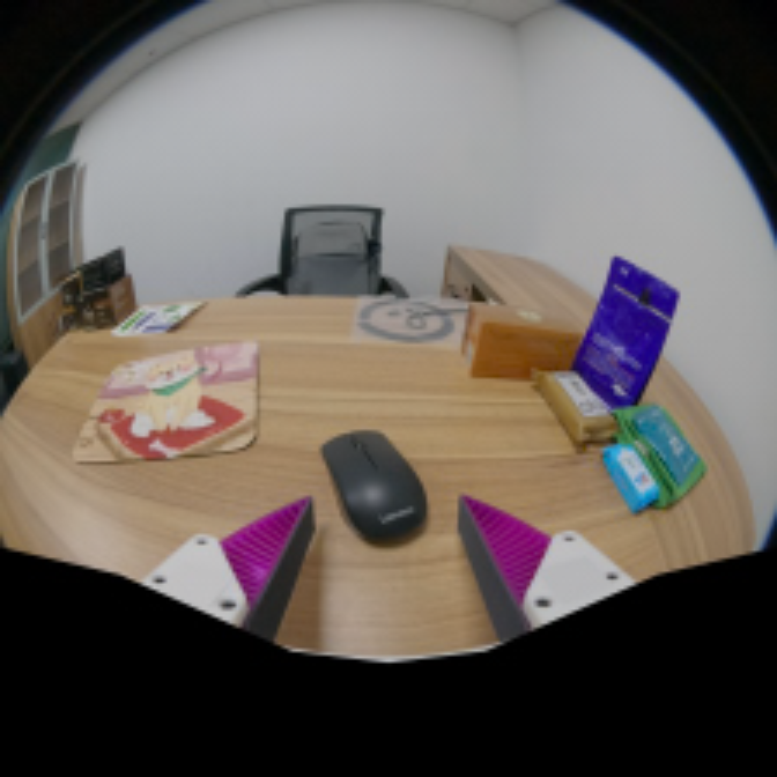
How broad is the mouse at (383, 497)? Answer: ~5.2 cm
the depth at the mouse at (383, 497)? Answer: ~19.4 cm
